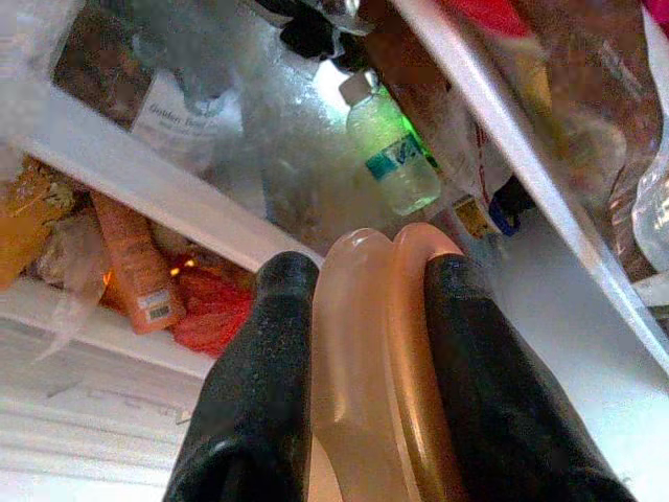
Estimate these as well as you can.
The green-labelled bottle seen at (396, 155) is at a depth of 423 millimeters.
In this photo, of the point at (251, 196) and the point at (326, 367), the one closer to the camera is the point at (326, 367).
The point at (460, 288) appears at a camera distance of 78 millimeters.
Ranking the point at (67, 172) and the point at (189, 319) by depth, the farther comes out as the point at (189, 319).
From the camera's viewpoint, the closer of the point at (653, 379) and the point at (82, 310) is the point at (82, 310).
